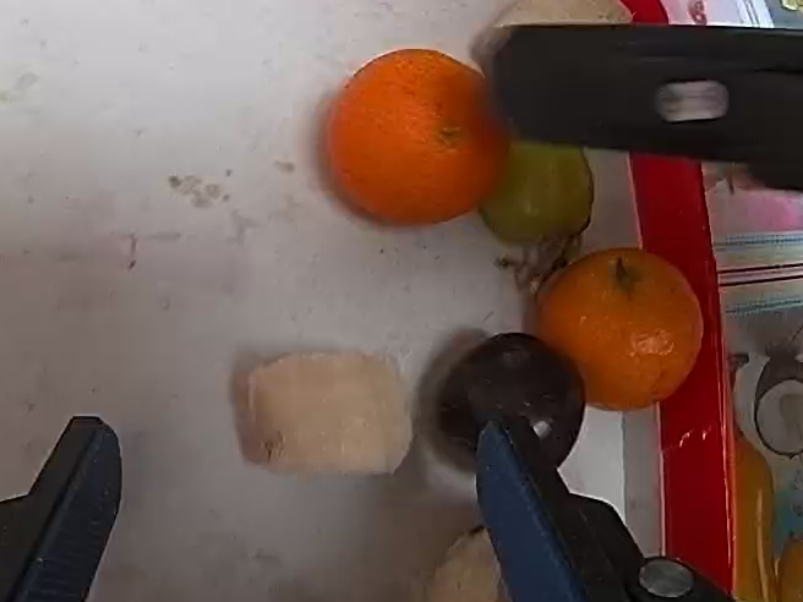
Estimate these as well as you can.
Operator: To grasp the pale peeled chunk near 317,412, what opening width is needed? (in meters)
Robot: 0.020 meters
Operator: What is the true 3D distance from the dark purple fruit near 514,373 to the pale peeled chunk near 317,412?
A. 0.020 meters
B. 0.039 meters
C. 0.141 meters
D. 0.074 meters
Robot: B. 0.039 meters
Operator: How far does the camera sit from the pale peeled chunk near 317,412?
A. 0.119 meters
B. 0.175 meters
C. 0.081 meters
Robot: A. 0.119 meters
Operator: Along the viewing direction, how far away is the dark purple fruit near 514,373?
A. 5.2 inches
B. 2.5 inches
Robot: A. 5.2 inches
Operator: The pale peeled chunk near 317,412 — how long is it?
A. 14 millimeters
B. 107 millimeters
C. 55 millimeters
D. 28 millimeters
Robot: D. 28 millimeters
